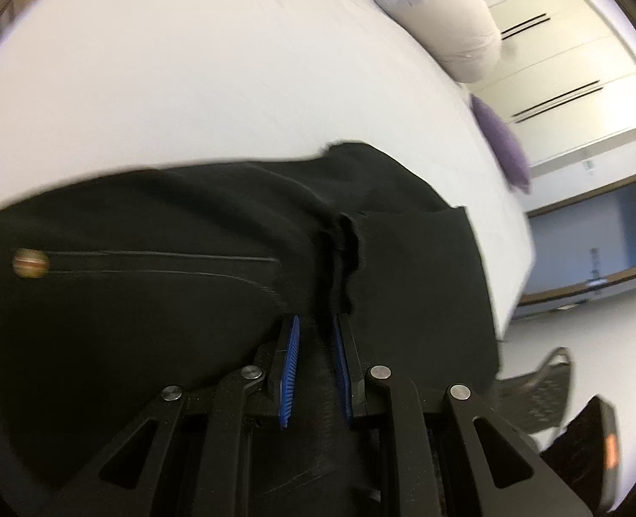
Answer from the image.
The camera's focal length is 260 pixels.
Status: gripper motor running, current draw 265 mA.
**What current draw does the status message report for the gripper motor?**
The reported current draw is 265 mA.

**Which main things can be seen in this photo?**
A black garment on a white bed, a white pillow, a purple cushion, pale cabinets with dark handles, a mirror and black gripper jaws are in view.

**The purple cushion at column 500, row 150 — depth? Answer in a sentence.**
Its depth is about 75.3 centimeters.

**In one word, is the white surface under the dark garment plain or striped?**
Plain

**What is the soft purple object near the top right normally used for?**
It is normally used for resting against or for decorating a bed or seat.

